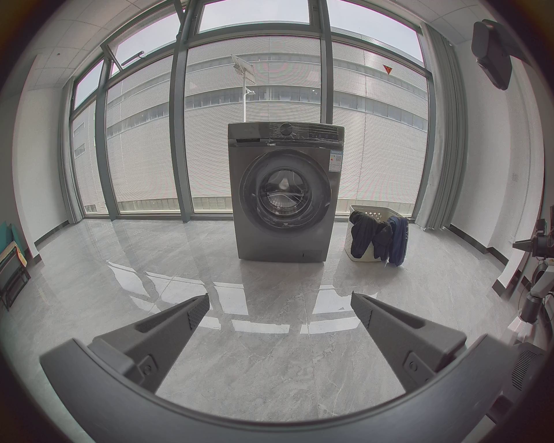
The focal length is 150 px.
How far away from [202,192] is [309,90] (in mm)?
1553

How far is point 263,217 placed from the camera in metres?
0.854

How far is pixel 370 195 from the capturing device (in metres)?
1.590

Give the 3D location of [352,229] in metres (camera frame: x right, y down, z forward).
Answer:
(0.475, 0.050, 0.877)

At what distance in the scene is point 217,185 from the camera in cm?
155.4

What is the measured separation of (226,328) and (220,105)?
5.844 ft

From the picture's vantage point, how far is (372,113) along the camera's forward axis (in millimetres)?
1197

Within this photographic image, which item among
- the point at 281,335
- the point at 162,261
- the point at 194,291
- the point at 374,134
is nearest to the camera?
the point at 281,335

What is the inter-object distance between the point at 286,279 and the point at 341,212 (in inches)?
45.92

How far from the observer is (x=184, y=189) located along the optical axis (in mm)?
1470

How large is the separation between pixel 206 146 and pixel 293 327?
5.548 ft

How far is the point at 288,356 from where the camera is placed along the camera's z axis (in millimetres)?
457

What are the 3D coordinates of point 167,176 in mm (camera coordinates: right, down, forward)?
(-1281, -528, 1478)

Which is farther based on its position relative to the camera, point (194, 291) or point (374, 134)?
point (374, 134)

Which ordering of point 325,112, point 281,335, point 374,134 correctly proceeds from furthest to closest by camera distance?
point 374,134
point 325,112
point 281,335

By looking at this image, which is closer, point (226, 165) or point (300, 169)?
point (300, 169)

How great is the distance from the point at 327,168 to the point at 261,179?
1.135ft

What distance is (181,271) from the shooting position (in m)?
0.864

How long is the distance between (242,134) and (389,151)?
1.664 metres

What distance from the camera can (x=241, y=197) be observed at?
787 mm

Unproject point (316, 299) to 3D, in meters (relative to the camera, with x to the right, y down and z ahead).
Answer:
(0.209, 0.410, 0.716)

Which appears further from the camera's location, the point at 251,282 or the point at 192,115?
the point at 192,115

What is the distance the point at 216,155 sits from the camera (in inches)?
55.85
